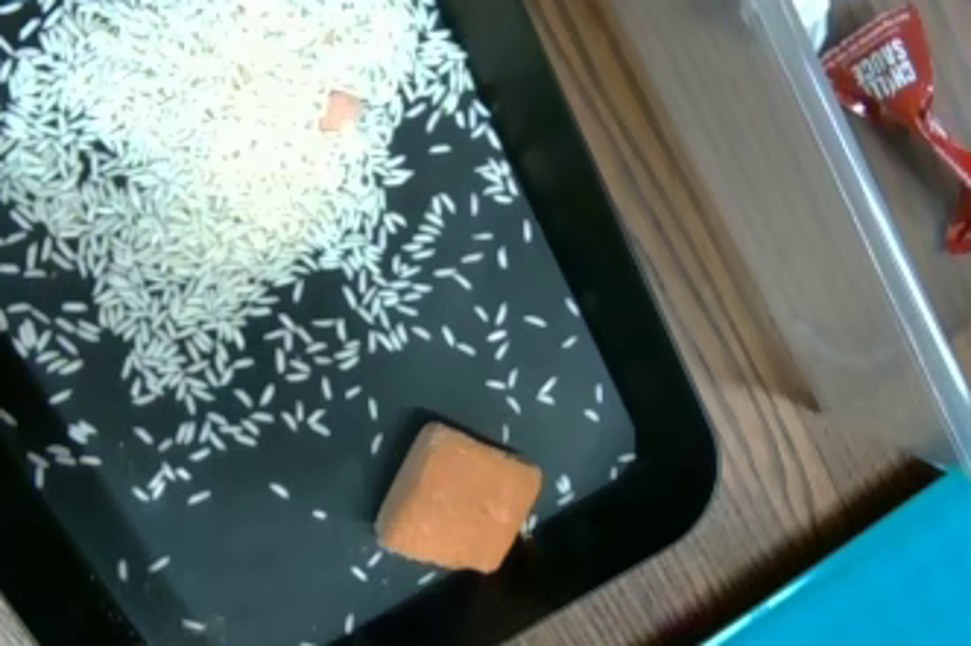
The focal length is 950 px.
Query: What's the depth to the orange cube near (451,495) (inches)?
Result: About 10.8 in
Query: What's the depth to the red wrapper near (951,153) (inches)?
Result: About 11.5 in
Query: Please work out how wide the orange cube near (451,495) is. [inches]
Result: About 1.6 in
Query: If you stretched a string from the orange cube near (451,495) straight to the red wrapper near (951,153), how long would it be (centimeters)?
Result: About 18.7 cm
